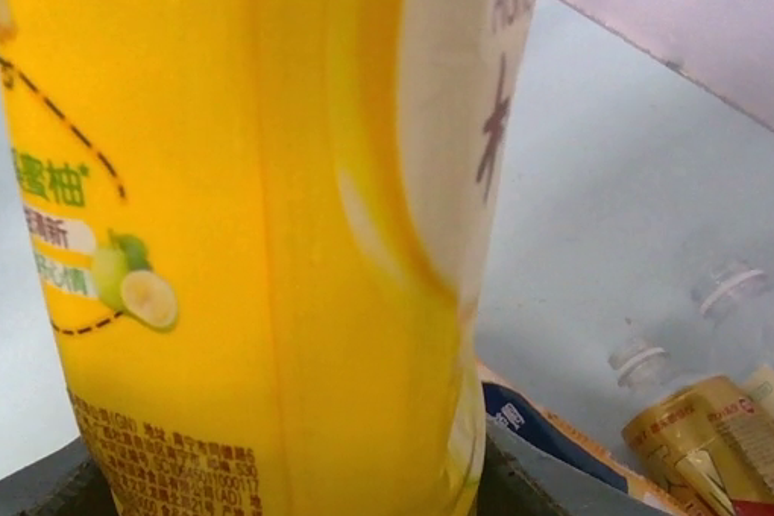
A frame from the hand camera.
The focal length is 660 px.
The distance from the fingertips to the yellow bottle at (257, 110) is 9.4 cm.
